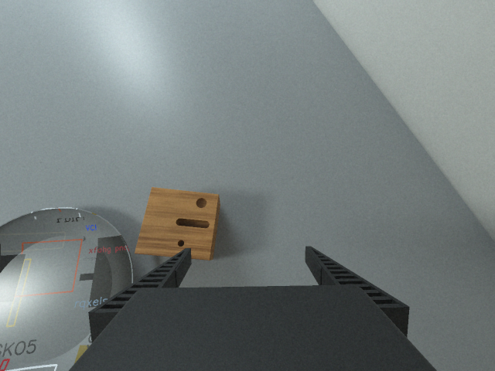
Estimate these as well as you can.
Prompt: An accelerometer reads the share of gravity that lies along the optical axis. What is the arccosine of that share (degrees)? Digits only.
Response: 20

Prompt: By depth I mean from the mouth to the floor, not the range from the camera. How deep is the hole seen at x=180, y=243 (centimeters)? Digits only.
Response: 1.0

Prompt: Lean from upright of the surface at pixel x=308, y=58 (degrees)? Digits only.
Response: 90

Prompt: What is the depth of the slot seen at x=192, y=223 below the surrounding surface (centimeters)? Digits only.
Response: 1.8

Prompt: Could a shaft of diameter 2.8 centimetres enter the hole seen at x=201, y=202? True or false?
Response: false

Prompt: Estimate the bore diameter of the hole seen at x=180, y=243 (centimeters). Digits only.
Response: 0.8

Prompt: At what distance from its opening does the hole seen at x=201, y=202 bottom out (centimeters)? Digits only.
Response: 0.6

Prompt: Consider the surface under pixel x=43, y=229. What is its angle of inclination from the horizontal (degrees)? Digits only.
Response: 23

